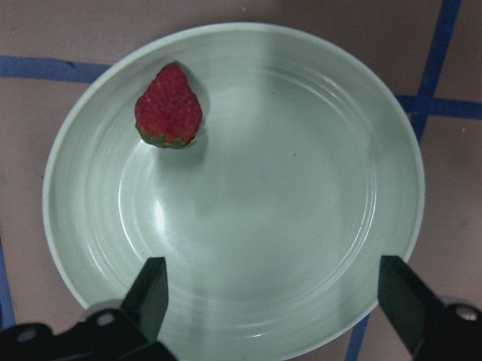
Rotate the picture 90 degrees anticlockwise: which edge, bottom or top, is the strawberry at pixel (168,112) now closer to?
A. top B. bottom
B
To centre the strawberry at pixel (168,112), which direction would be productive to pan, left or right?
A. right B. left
B
